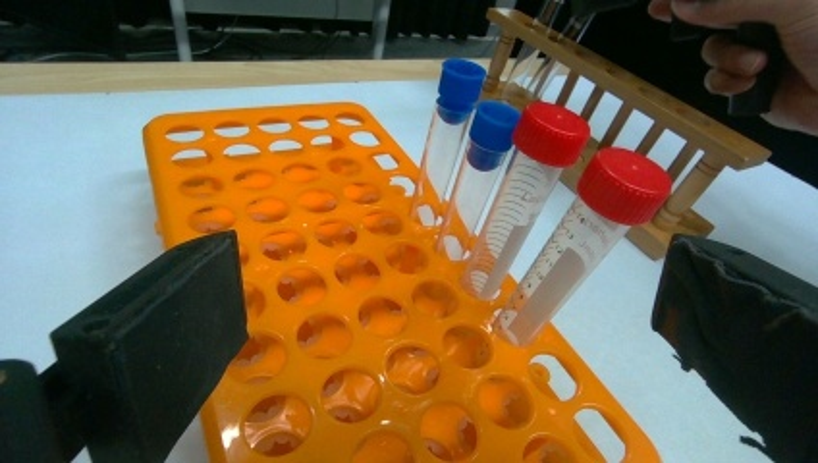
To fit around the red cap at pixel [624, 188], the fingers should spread 2.0 cm.
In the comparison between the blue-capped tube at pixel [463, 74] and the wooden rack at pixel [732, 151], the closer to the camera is the blue-capped tube.
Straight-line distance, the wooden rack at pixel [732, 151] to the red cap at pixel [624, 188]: 19.4 cm.
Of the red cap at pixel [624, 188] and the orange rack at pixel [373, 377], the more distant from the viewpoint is the orange rack.
